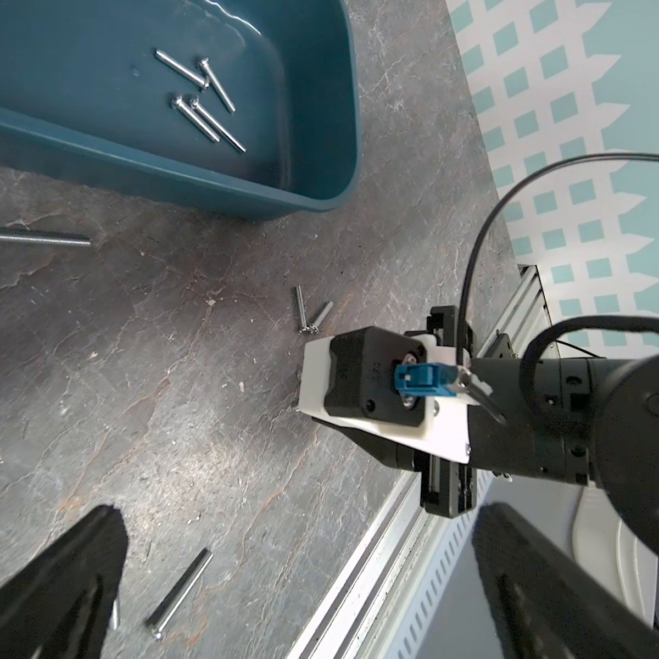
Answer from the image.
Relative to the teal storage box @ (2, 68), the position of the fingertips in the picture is lower.
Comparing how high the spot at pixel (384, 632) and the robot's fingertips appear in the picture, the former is lower.
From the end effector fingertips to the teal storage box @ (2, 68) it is 8.6 inches.
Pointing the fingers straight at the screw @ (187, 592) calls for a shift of 2.2 inches left and 4.8 inches down.
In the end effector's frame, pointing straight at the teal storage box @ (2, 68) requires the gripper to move up.
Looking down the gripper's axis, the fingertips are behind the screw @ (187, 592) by 2.0 inches.
